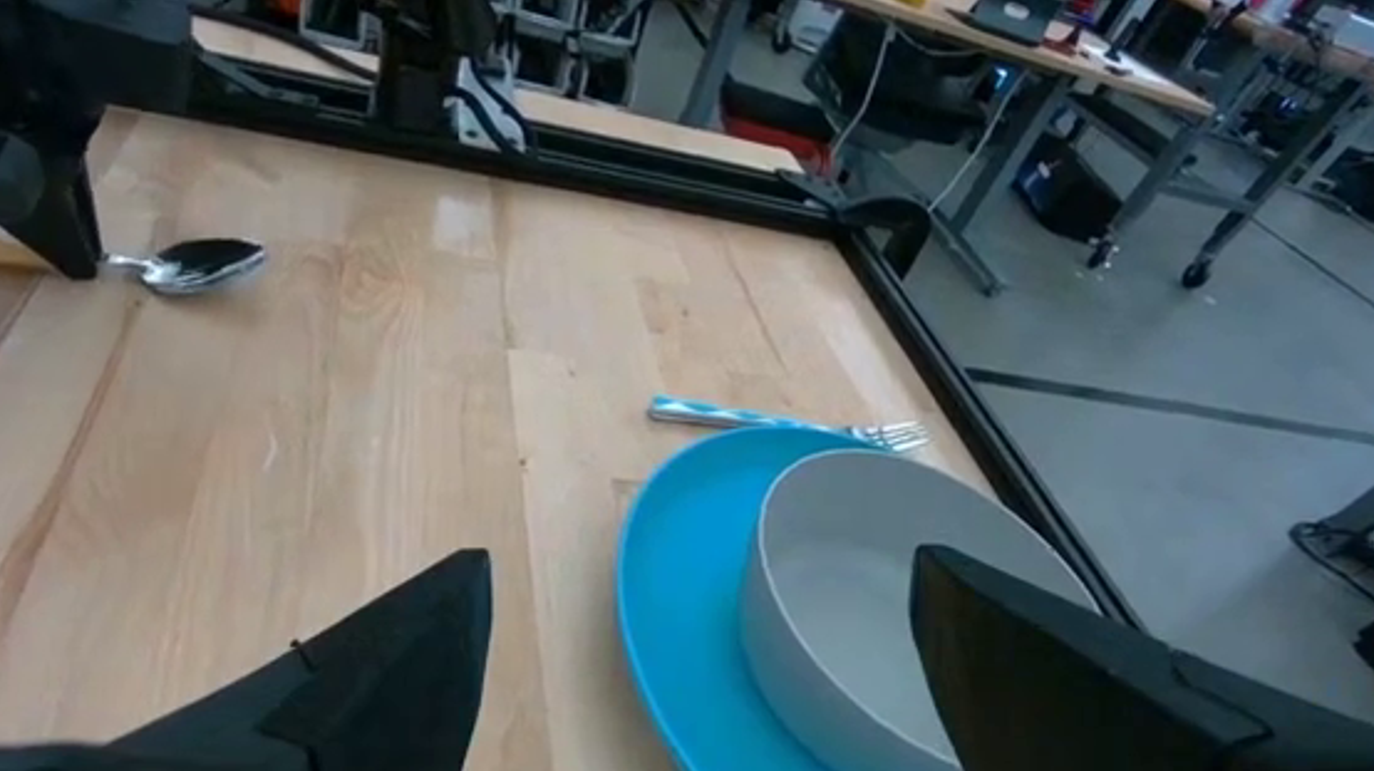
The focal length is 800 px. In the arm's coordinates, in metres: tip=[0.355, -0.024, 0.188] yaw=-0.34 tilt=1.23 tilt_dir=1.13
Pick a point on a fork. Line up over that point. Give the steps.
Fork: at (906, 430)
Going straight down, the gripper lands: below the picture
Error right in the picture ≈ 0.231 m
Error up in the picture ≈ 0.324 m
Picture right, in the arm's axes = (cos(yaw), sin(yaw)) = (cos(-0.34), sin(-0.34)) = (0.943, -0.333)
Picture up, in the arm's axes = (-sin(yaw), cos(yaw)) = (0.333, 0.943)
Move = error right × picture right + error up × picture up = 0.231 × (0.943, -0.333) + 0.324 × (0.333, 0.943) = (0.326, 0.229) m
New position = tip + move = (0.355, -0.024) + (0.326, 0.229) = (0.681, 0.205) m
Distance to move = √(0.326² + 0.229²) = 0.398 m
Lined up already (within 0.02 m)? 0.398 ≥ 0.02, so no
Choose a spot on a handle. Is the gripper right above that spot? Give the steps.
Handle: at (693, 412)
Going straight down, the gripper lands: below the picture
Error right in the picture ≈ 0.082 m
Error up in the picture ≈ 0.285 m
Picture right, in the arm's axes = (cos(yaw), sin(yaw)) = (cos(-0.34), sin(-0.34)) = (0.943, -0.333)
Picture up, in the arm's axes = (-sin(yaw), cos(yaw)) = (0.333, 0.943)
Move = error right × picture right + error up × picture up = 0.082 × (0.943, -0.333) + 0.285 × (0.333, 0.943) = (0.172, 0.241) m
New position = tip + move = (0.355, -0.024) + (0.172, 0.241) = (0.527, 0.217) m
Distance to move = √(0.172² + 0.241²) = 0.296 m
Lined up (within 0.02 m)? 0.296 ≥ 0.02, so no
